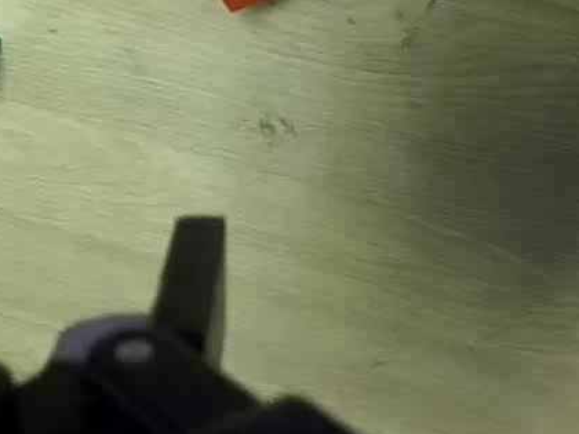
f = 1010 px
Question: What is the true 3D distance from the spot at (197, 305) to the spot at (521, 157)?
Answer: approximately 36.1 centimetres

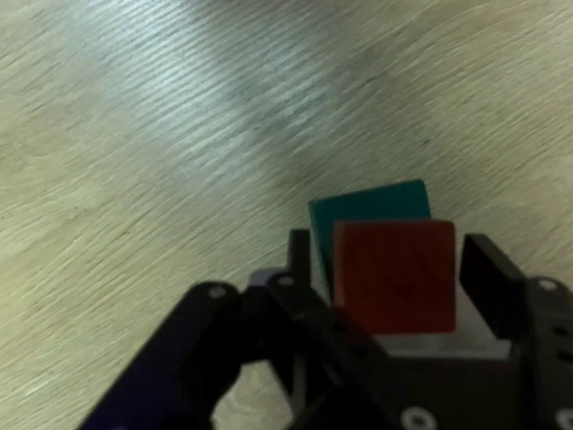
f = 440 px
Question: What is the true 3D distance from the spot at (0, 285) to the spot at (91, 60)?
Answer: approximately 13.4 centimetres

